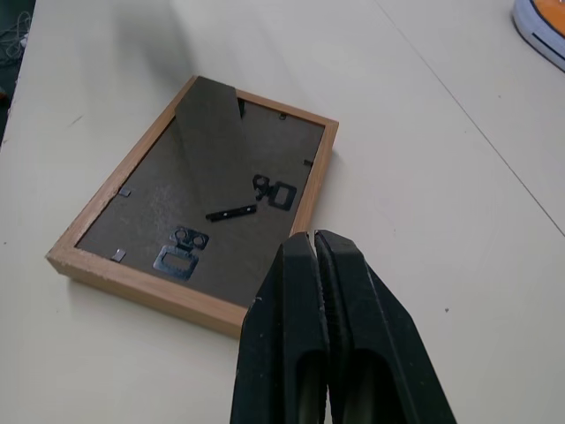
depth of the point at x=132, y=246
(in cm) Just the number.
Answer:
17.2
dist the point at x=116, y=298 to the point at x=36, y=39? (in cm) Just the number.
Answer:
25.6
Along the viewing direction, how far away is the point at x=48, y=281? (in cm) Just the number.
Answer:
17.8
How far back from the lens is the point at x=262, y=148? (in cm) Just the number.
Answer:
22.8
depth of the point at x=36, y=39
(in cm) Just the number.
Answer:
29.1
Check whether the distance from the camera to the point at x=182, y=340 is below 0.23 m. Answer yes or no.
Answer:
yes
